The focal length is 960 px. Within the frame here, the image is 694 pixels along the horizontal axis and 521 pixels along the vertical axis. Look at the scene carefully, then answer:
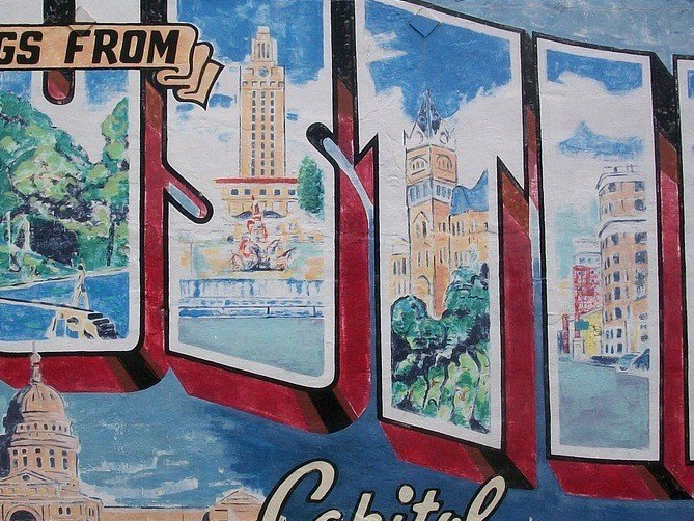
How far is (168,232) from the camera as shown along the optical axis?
6171mm

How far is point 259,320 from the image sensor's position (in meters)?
6.14

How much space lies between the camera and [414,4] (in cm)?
642

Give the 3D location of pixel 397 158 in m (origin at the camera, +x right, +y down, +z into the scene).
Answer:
(0.33, -0.65, 6.31)

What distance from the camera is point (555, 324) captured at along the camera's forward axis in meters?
6.29

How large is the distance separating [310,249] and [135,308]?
118cm

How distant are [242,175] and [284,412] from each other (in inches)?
60.6

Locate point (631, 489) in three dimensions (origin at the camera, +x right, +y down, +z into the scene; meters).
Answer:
(1.85, 1.49, 6.22)

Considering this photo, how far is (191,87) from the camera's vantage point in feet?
20.6

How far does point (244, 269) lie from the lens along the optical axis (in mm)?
6176

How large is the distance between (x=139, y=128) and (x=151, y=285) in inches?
40.1

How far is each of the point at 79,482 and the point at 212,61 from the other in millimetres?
2809

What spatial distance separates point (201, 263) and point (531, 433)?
2389 mm

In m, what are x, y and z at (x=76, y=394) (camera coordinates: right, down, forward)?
(-1.71, 0.85, 6.02)

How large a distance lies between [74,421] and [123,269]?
1013 mm

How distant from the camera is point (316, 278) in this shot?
6193mm

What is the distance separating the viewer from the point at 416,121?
6.34 meters

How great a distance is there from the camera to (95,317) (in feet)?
20.0
